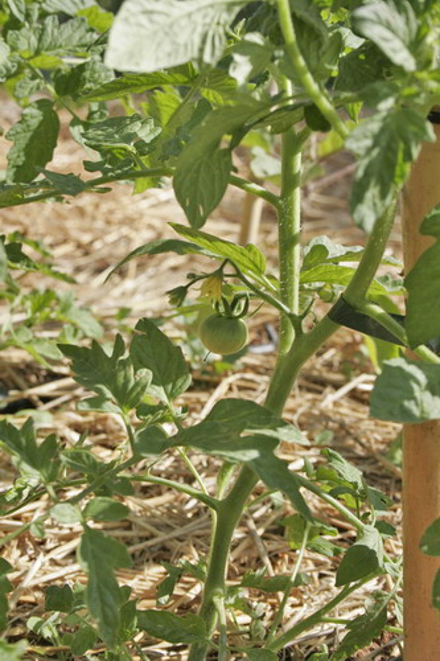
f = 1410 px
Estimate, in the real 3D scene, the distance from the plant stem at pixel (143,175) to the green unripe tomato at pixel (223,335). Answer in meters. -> 0.115 m
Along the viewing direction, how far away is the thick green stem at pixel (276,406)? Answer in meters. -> 0.851 m
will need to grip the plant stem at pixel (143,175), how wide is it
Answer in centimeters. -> 0.5 cm
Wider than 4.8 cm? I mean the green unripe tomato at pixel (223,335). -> No
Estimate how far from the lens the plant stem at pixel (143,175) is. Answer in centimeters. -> 83.0 cm
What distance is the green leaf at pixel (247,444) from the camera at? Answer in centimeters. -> 75.5 cm
